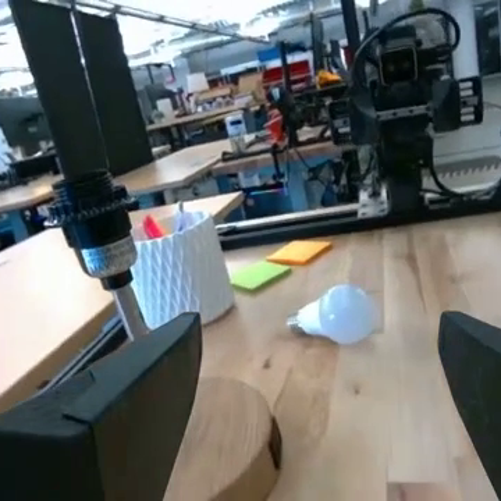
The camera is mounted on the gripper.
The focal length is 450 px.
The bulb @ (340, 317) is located thirty-four centimetres from the end effector's fingertips.
